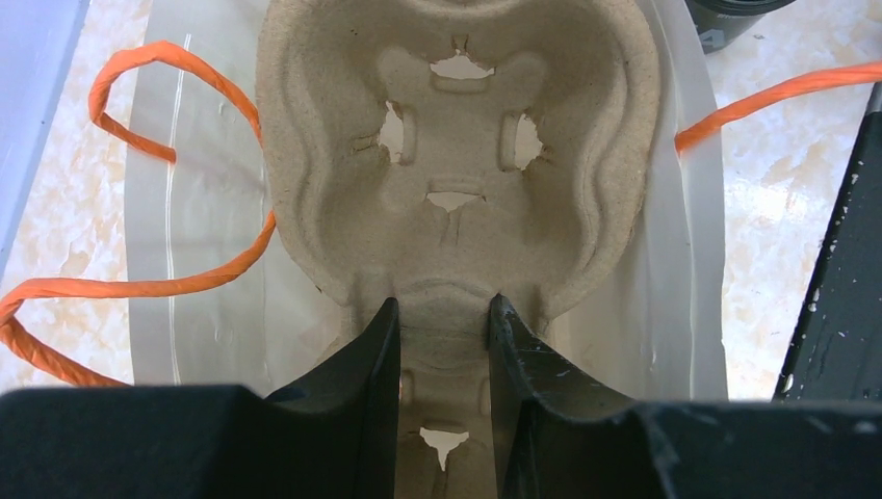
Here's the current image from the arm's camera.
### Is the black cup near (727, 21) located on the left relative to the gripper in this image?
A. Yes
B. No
B.

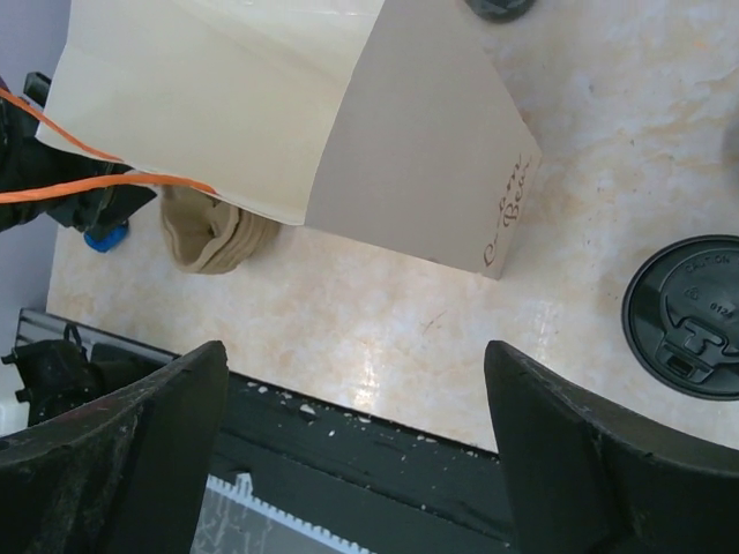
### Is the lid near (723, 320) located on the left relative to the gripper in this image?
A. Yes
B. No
B.

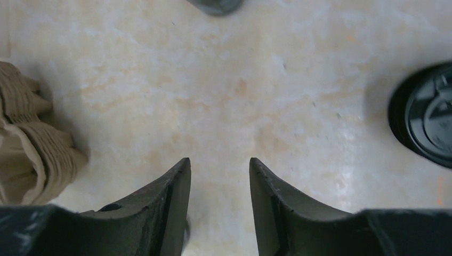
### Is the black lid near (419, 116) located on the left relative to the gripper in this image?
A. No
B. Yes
A.

